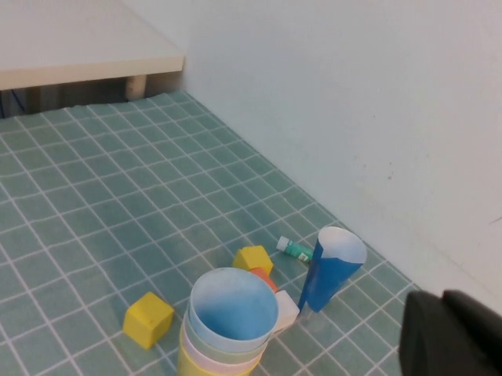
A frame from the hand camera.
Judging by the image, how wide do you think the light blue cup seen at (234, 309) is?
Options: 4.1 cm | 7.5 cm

7.5 cm

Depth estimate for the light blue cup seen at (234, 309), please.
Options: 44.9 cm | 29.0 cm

44.9 cm

